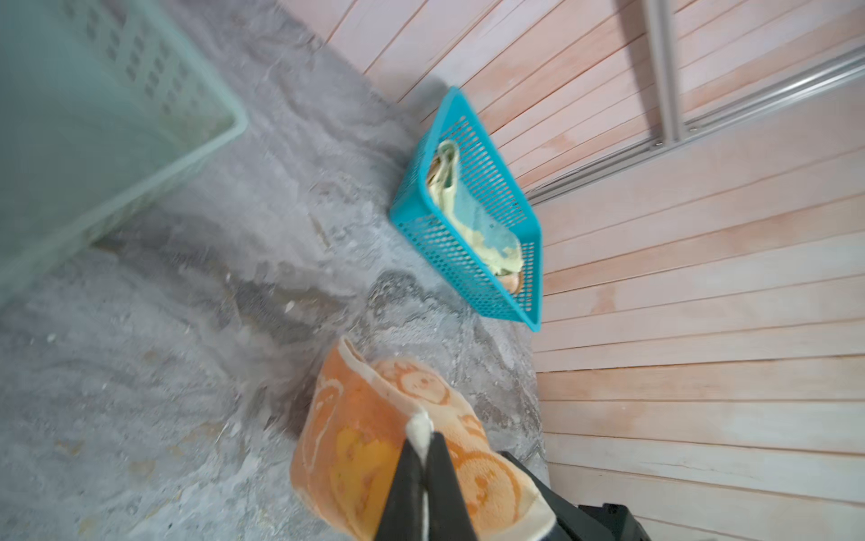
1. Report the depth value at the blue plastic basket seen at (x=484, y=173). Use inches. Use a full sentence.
The camera depth at the blue plastic basket seen at (x=484, y=173) is 23.3 inches.
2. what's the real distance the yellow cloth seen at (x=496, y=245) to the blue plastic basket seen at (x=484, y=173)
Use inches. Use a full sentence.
Measured in 3D, the distance from the yellow cloth seen at (x=496, y=245) to the blue plastic basket seen at (x=484, y=173) is 5.3 inches.
